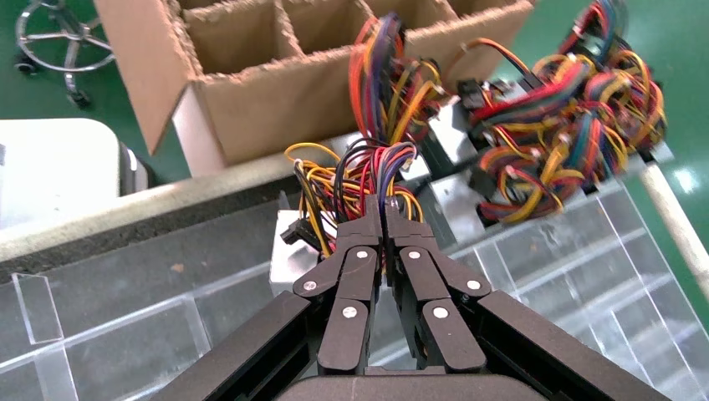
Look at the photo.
If I drew a straight line from pixel column 660, row 133 to pixel column 211, row 201, how long would it be?
[A] 0.936 m
[B] 0.472 m

B

Need the closer of pixel column 689, row 158 and pixel column 213, row 313 to the camera.
[A] pixel column 689, row 158
[B] pixel column 213, row 313

B

In this picture, how far from the camera is pixel column 410, row 44?
[A] 0.359 m
[B] 0.751 m
[C] 0.519 m
[D] 0.248 m

A

depth of pixel column 660, row 133
[A] 0.169 m
[B] 0.370 m
[C] 0.114 m
[D] 0.250 m

B

